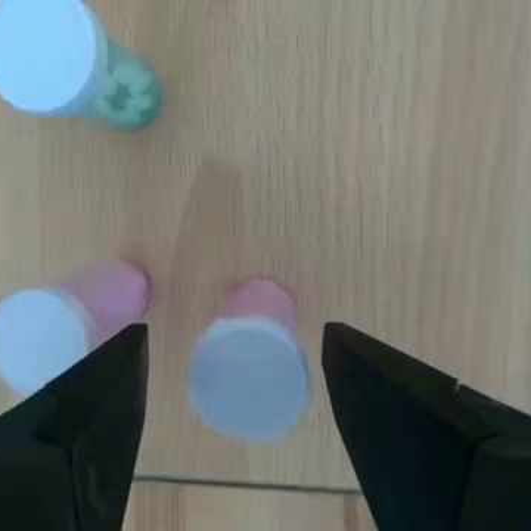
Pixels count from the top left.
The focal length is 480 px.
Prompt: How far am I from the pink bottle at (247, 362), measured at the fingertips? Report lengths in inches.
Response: I estimate 0.3 inches.

